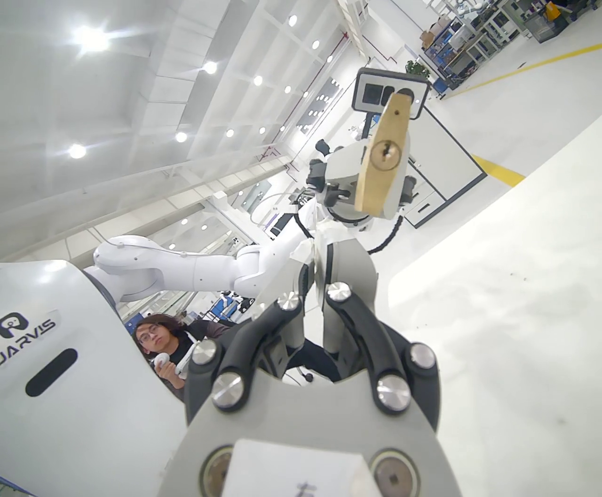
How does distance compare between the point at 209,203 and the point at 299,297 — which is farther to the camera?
the point at 209,203

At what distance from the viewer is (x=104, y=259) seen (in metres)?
0.443

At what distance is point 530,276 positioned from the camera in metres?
0.284

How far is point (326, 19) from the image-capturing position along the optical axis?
543.7 cm

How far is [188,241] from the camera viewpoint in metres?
6.068

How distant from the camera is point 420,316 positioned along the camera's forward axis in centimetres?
42.1

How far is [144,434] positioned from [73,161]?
182.62 inches

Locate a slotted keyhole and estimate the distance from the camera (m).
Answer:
[385, 151], 0.125 m

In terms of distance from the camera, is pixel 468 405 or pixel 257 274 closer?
pixel 468 405

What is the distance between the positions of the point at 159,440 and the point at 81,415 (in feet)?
0.340

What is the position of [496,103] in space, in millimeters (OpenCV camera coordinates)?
(2641, -1752, 2890)

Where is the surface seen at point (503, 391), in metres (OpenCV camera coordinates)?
(0.222, 0.174, 0.227)

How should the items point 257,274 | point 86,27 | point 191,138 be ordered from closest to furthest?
1. point 257,274
2. point 86,27
3. point 191,138

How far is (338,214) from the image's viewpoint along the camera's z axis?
27.8 cm

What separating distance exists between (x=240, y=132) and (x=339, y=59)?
3623 millimetres

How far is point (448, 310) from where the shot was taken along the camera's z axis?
1.222ft

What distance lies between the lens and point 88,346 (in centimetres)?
28.6

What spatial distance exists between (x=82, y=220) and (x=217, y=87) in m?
3.596
